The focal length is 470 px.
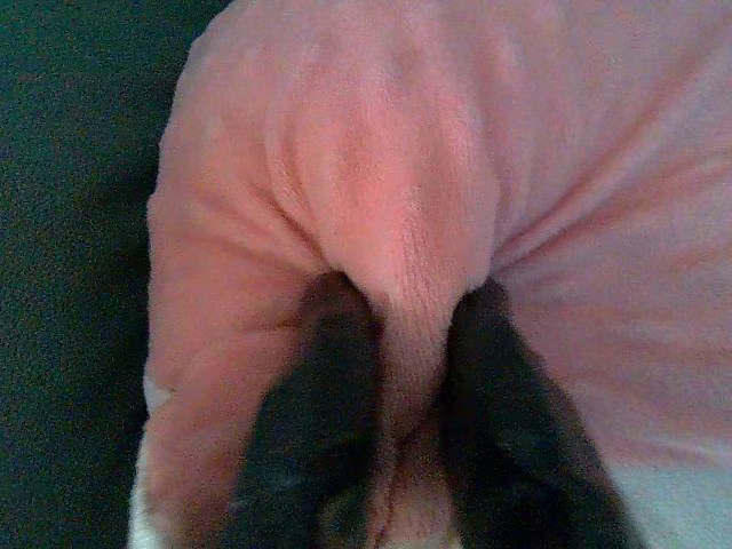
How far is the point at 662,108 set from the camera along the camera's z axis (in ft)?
0.334

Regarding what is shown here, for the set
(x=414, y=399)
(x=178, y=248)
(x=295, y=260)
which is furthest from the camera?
(x=178, y=248)

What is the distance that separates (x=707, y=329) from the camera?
0.093m

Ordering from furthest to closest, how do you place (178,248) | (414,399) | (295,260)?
1. (178,248)
2. (295,260)
3. (414,399)

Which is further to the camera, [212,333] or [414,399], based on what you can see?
[212,333]

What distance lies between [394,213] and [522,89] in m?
0.039

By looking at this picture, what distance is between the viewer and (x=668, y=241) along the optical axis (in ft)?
0.330

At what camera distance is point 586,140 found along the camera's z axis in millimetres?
96

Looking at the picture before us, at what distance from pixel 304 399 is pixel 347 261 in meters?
0.028

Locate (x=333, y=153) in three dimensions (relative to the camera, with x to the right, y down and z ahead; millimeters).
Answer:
(-7, -22, 85)

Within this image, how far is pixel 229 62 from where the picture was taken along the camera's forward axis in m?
0.127

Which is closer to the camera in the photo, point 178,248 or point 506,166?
point 506,166

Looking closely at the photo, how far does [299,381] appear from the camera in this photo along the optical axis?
0.065 m

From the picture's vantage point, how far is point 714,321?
0.093 m

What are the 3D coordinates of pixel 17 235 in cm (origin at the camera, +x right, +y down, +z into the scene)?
(-9.4, -1.1, 12.2)

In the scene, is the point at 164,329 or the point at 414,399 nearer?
the point at 414,399

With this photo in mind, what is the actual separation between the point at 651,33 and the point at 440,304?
79 millimetres

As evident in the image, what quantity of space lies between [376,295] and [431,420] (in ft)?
0.073

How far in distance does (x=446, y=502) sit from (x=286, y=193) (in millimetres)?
66

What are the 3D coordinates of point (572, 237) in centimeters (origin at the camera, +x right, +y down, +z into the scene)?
(4.5, -0.8, 10.2)

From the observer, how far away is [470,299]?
76 mm

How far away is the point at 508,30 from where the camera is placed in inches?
3.53

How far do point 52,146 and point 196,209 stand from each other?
1.98 inches
